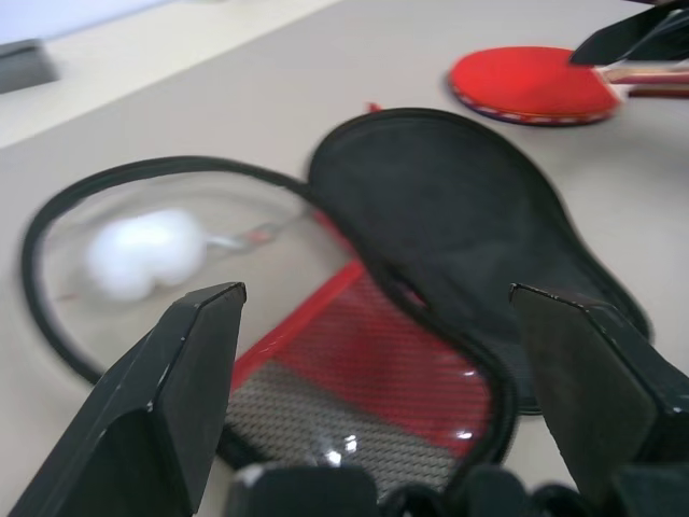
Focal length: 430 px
Prompt: What is the Euclidean distance between the surface at (377, 125) and the surface at (568, 448)?
Response: Roughly 12 inches in a straight line.

Prompt: What's the camera's distance to the surface at (528, 177)?
Response: Around 12 inches.

Prompt: From the viewpoint of this shot, is the surface at (568, 448) under 7 inches away? Answer yes or no.
Response: yes

Prompt: What's the camera's distance to the surface at (368, 140)?
Response: Around 13 inches.

Prompt: For the surface at (150, 444) and the surface at (377, 125), which is farther from the camera?
Response: The surface at (377, 125).

Prompt: What's the distance to the surface at (629, 84) from the camera position?
Response: Looks like 16 inches.

Prompt: Check: the surface at (613, 458) nearer than 1 inch to camera? Answer yes or no.
Response: no

